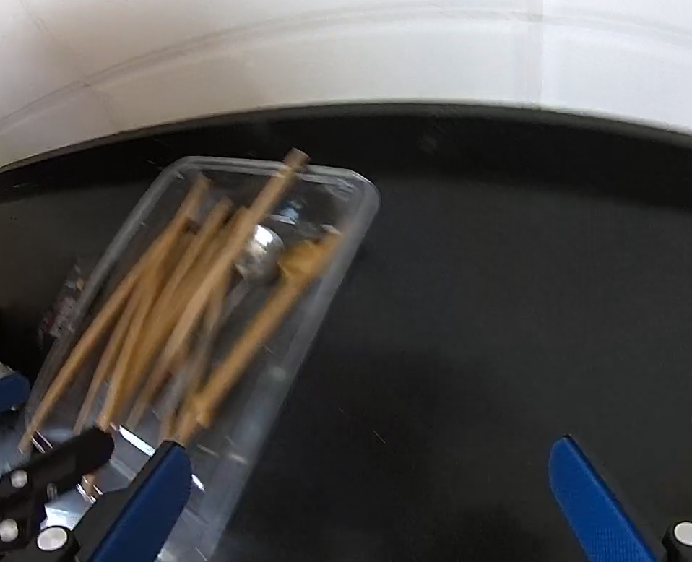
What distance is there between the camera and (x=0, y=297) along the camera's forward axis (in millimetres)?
414

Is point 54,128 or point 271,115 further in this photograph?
point 54,128

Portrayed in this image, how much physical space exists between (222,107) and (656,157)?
41.4 centimetres

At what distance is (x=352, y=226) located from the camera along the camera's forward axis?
1.001 feet

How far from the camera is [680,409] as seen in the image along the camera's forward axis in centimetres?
18.2

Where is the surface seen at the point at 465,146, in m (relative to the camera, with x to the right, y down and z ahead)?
(0.091, -0.106, 0.325)

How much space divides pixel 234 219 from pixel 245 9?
0.200 m

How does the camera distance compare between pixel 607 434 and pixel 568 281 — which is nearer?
pixel 607 434

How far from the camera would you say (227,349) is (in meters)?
0.280

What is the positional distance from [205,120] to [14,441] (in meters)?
0.365

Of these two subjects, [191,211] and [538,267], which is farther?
[191,211]

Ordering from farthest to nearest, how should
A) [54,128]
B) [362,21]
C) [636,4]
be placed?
1. [54,128]
2. [362,21]
3. [636,4]

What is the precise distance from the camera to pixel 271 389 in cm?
25.4

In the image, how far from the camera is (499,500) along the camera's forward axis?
188 mm

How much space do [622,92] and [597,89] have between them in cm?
2.4

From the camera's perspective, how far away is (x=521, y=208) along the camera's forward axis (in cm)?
27.9

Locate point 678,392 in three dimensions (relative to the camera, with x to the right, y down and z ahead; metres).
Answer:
(0.182, 0.056, 0.187)

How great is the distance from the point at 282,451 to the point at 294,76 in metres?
0.333

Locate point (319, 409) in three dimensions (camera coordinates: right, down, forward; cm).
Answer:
(-1.5, 7.1, 24.0)

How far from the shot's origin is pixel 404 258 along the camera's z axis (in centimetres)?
28.0

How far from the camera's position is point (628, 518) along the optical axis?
0.066m

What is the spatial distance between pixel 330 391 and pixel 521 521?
0.125 meters

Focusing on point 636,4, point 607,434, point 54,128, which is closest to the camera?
point 607,434
